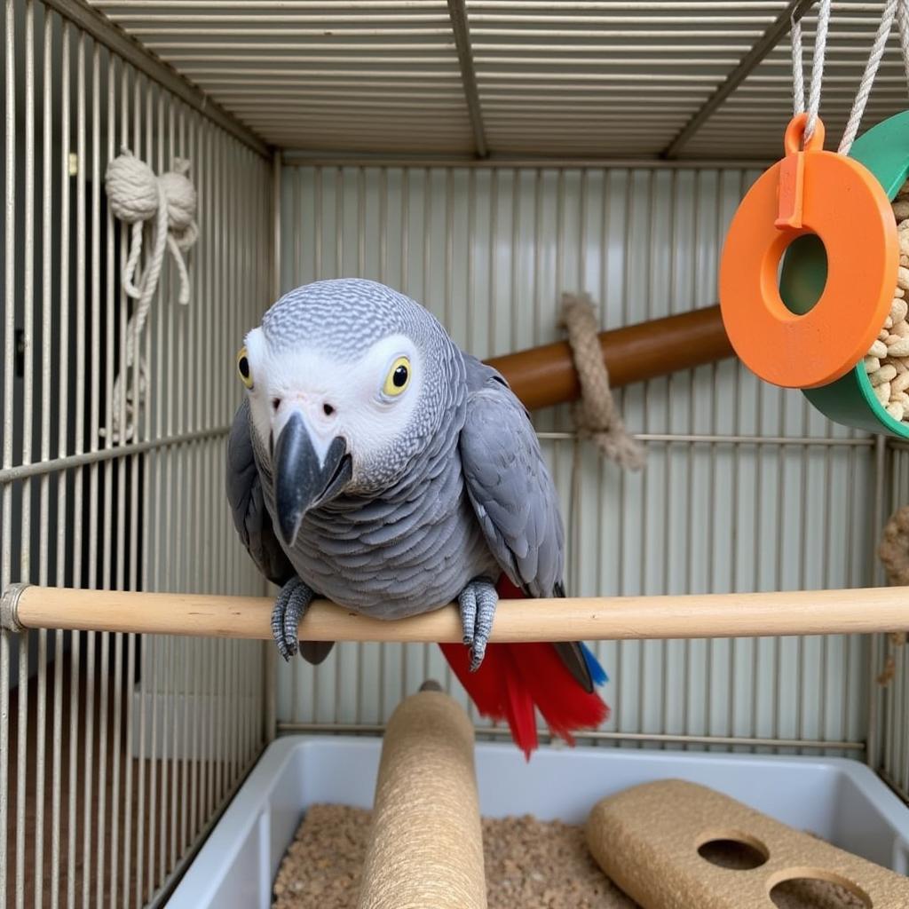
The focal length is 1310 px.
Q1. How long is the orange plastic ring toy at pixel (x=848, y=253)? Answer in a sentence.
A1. The true length of the orange plastic ring toy at pixel (x=848, y=253), not its pixel size, is 12.5 cm.

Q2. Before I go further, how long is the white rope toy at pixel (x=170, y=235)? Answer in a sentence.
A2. The overall length of the white rope toy at pixel (x=170, y=235) works out to 18.2 cm.

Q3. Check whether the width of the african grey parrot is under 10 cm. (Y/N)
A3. N

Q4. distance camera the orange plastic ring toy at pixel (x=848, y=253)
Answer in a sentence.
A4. Along the camera's viewing axis, the orange plastic ring toy at pixel (x=848, y=253) is 60.1 cm out.

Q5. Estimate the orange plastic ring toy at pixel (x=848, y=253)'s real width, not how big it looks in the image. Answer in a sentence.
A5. The physical width of the orange plastic ring toy at pixel (x=848, y=253) comes out to 8.2 cm.

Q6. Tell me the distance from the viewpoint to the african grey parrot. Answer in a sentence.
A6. From where the picture was taken, the african grey parrot is about 65.7 cm away.

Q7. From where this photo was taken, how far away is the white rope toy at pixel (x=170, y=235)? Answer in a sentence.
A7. Measured from the camera, the white rope toy at pixel (x=170, y=235) is 87.9 cm away.

